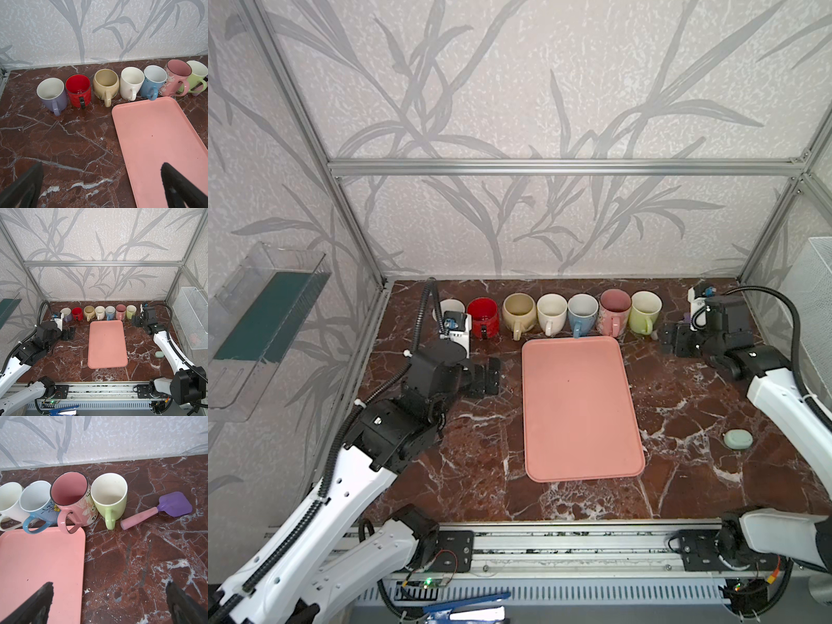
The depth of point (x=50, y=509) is twenty-eight centimetres.
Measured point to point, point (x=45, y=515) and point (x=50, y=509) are two centimetres apart.
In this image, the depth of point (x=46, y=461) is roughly fifty centimetres.
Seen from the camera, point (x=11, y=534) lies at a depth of thirty-seven centimetres.
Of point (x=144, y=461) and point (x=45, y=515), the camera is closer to point (x=45, y=515).
